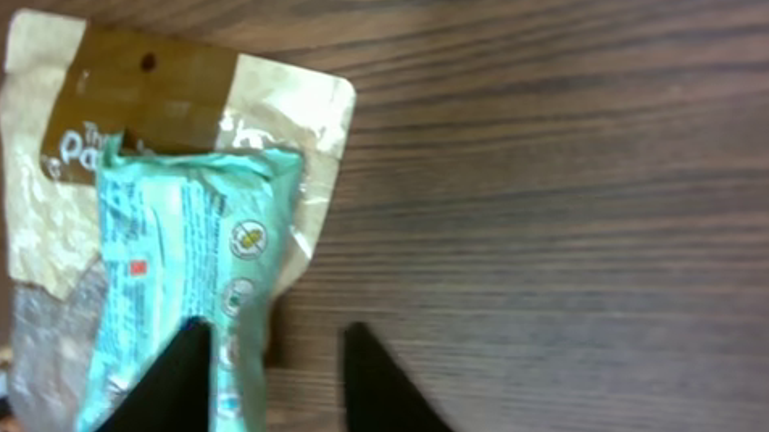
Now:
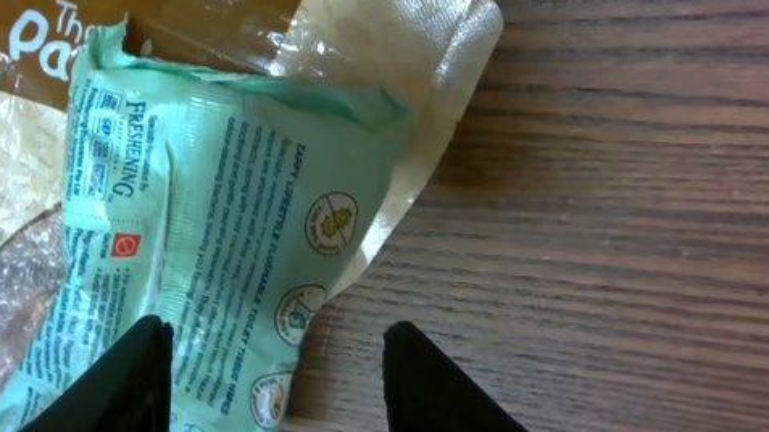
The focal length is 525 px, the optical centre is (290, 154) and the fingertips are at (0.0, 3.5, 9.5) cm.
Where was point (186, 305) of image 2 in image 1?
[183, 300]
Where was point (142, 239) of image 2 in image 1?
[147, 263]
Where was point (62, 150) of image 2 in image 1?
[98, 216]
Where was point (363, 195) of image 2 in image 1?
[267, 219]
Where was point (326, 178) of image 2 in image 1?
[240, 212]
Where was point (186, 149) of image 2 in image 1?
[162, 207]
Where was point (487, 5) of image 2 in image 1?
[343, 82]
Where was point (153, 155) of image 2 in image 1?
[145, 213]
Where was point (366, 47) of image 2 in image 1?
[272, 121]
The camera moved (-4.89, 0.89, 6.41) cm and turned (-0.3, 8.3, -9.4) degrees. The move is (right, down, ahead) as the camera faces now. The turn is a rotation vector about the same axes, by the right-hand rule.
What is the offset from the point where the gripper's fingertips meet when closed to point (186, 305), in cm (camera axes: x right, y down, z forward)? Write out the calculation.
Same point in image 1: (183, 300)
Lens distortion: small
Without the rotation = (183, 300) rotated by (0.3, -8.3, 9.4) degrees = (78, 277)
Disparity in x = 78 - 186 = -108 px
Pixels from centre = 78 - 290 = -212 px
Depth = (focal length * move right - pixels from centre * move ahead) / disparity = (525 * (-4.89) - (-212) * 6.41) / (-108) = (-2567.25 - (-1358.92)) / (-108) = -1208.33 / (-108) = 11.2 cm
Right of the camera = (x - centre x) * depth / focal length = (186 - 290) * 11.2 / 525 = -2.2 cm
Down from the camera = (y - centre y) * depth / focal length = (305 - 154) * 11.2 / 525 = 3.2 cm
From the fingertips = (right, down, depth) - fingertips = (-2.2, 3.2, 11.2) - (0.0, 3.5, 9.5) = (-2.2, -0.3, 1.7) cm
If I closed now, would that point be between the fingertips? no
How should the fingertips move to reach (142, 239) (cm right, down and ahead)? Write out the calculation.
Same point in image 1: (147, 263)
Lens distortion: small
Without the rotation = (147, 263) rotated by (0.3, -8.3, 9.4) degrees = (45, 233)
Disparity in x = 45 - 142 = -97 px
Pixels from centre = 45 - 290 = -245 px
Depth = (focal length * move right - pixels from centre * move ahead) / disparity = (525 * (-4.89) - (-245) * 6.41) / (-97) = (-2567.25 - (-1570.45)) / (-97) = -996.8 / (-97) = 10.3 cm
Right of the camera = (x - centre x) * depth / focal length = (142 - 290) * 10.3 / 525 = -2.9 cm
Down from the camera = (y - centre y) * depth / focal length = (239 - 154) * 10.3 / 525 = 1.7 cm
From the fingertips = (right, down, depth) - fingertips = (-2.9, 1.7, 10.3) - (0.0, 3.5, 9.5) = (-2.9, -1.8, 0.8) cm
If I closed now, would that point be between the fingertips? maybe
